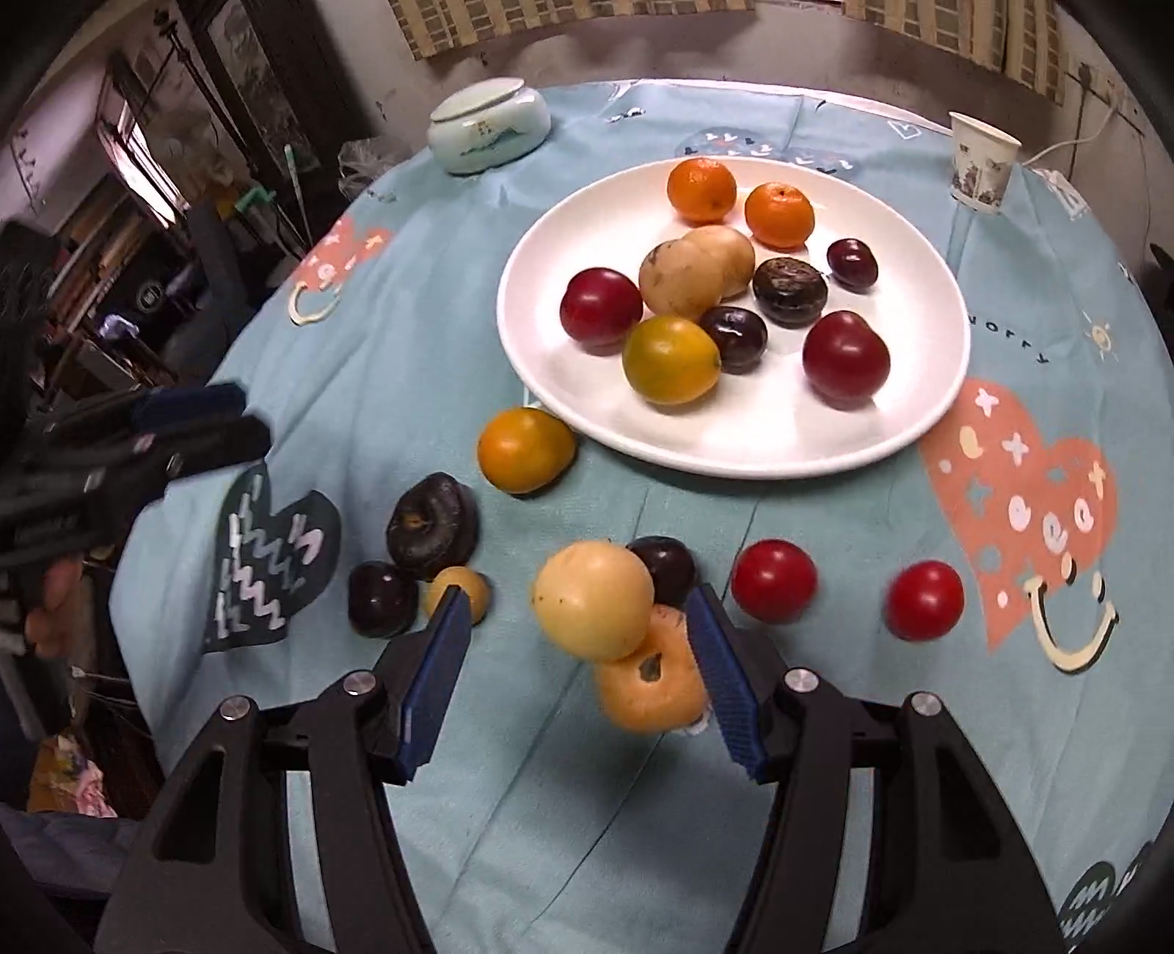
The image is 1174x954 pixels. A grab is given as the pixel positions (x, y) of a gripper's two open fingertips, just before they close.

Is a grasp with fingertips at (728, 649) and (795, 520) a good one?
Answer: No

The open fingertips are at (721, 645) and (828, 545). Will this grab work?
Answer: Yes

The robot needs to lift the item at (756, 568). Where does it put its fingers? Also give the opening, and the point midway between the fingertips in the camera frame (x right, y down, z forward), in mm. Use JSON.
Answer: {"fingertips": [[718, 539], [820, 630]], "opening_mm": 54, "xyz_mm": [71, 40, 157]}

